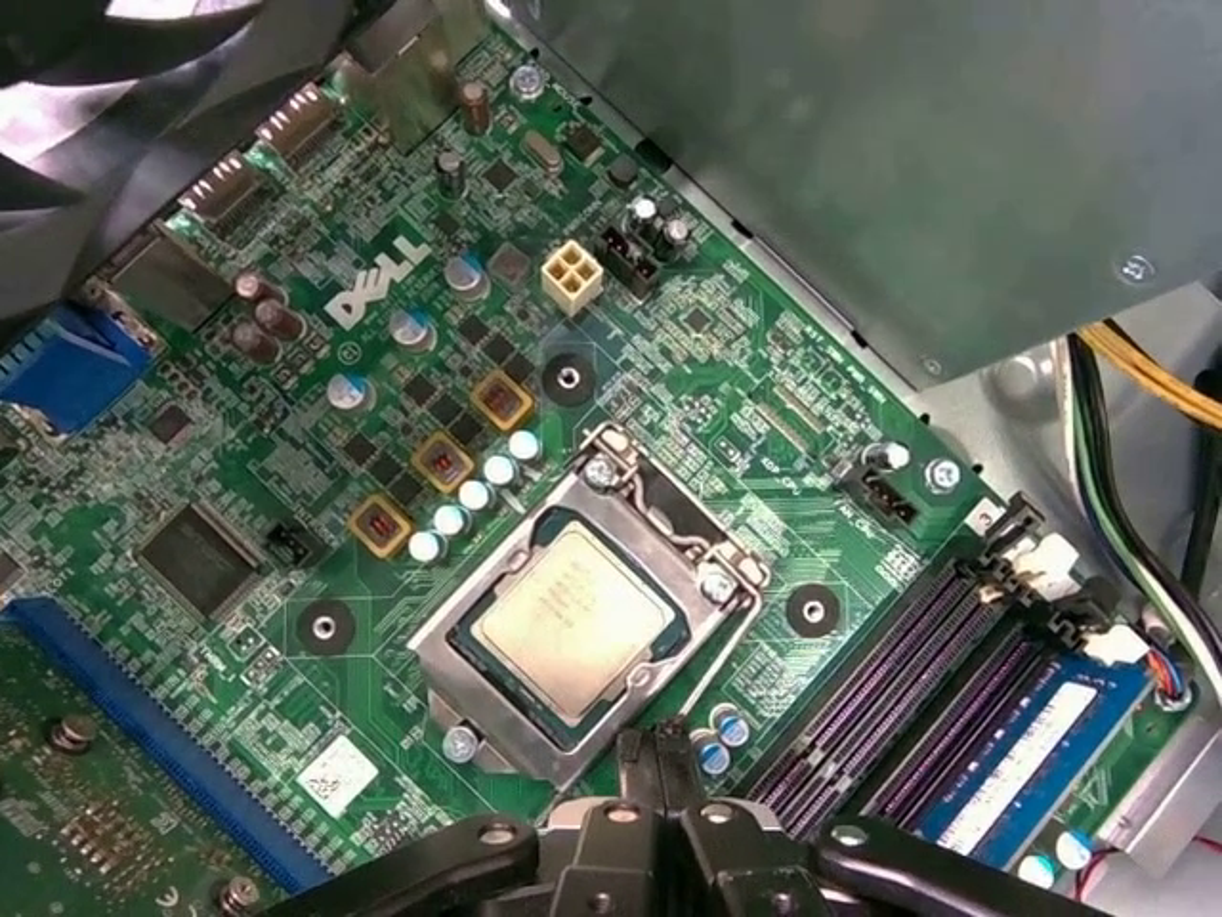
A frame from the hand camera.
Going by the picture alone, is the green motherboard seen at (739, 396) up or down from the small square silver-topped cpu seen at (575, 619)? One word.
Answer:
up
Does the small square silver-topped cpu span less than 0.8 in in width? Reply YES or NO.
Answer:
NO.
